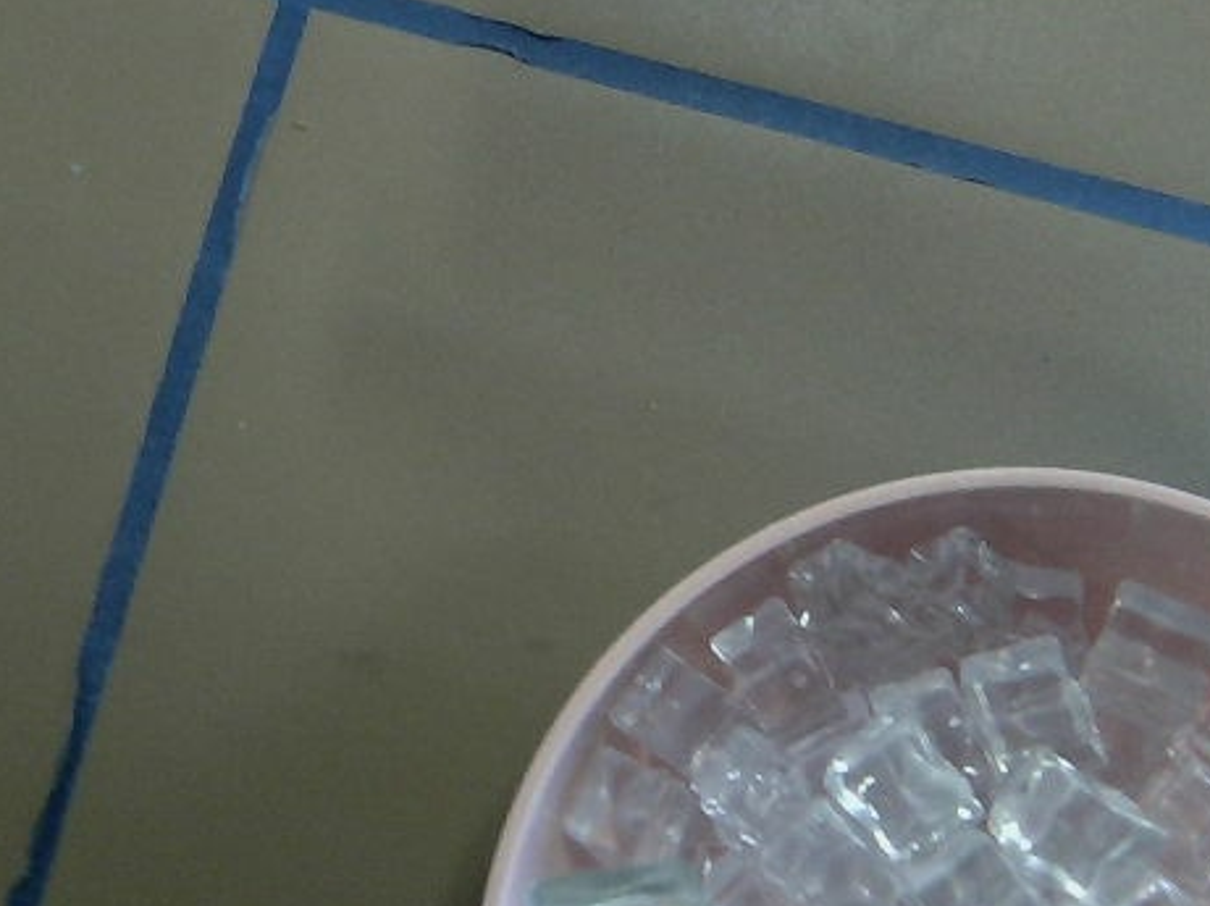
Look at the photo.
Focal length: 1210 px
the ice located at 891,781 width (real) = 3 centimeters
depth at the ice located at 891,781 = 26 centimeters
